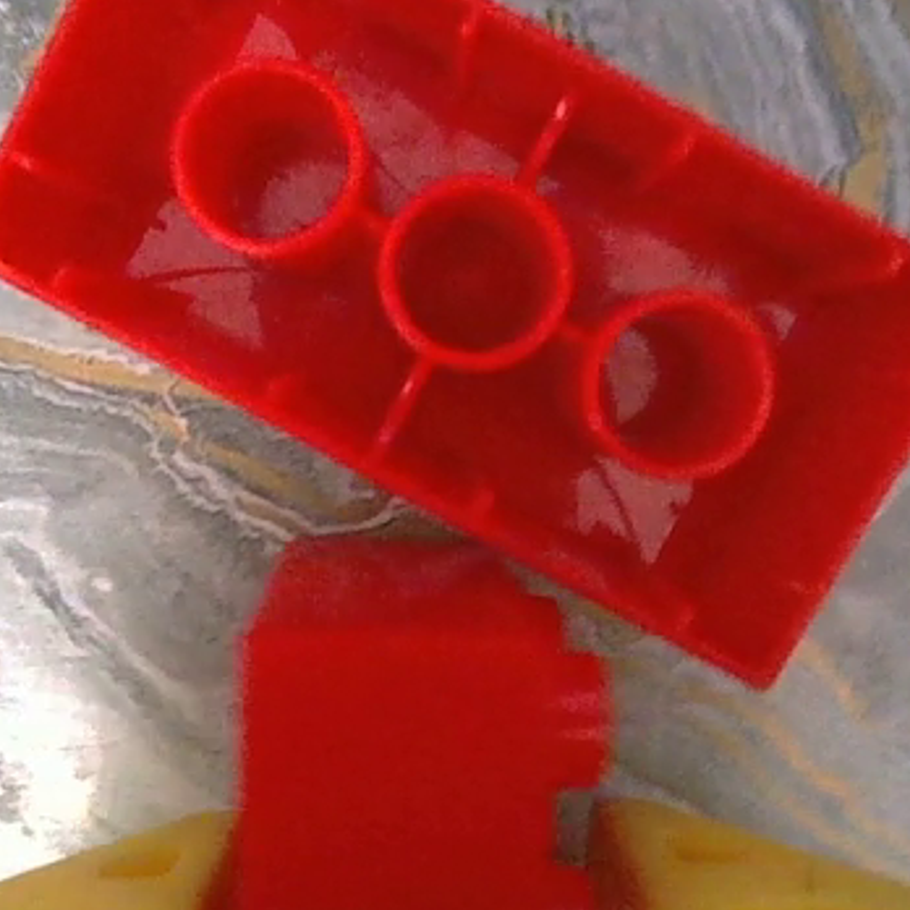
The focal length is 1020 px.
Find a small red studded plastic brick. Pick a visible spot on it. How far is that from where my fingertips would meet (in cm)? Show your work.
Where the fingertips would meet: at (425, 855), depth ≈ 9.3 cm
Small red studded plastic brick: at (291, 160), depth ≈ 8.8 cm
Ahead = object depth - fingertip depth = 8.8 - 9.3 = -0.5 cm
Right of the fingertips ≈ -1.2 cm
Down from the fingertips ≈ -6.2 cm
Total distance = √(ahead² + right² + down²) = √((-0.5)² + (-1.2)² + (-6.2)²) = 6.3 cm
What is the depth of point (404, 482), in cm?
7.2
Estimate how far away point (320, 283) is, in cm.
8.9
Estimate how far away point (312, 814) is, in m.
0.073
